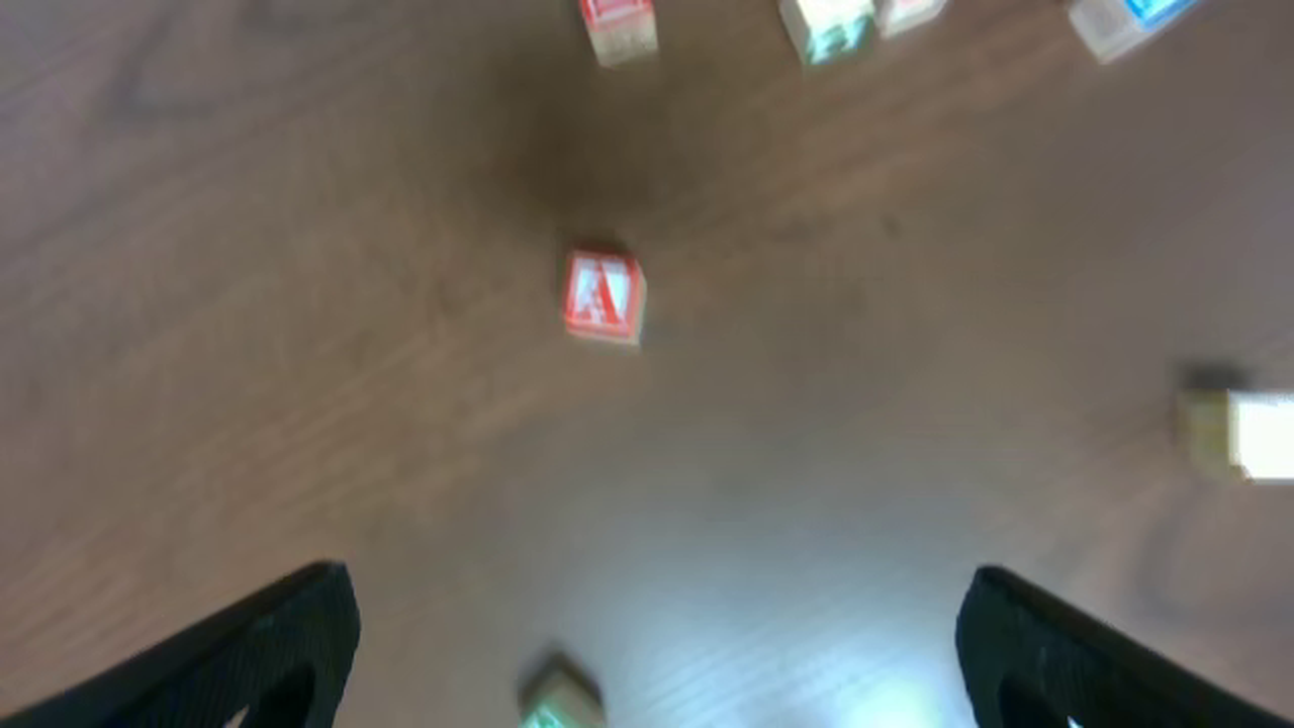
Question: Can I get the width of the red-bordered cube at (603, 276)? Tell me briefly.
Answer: That'd be about 33 mm.

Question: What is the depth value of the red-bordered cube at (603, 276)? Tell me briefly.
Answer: Approximately 280 mm.

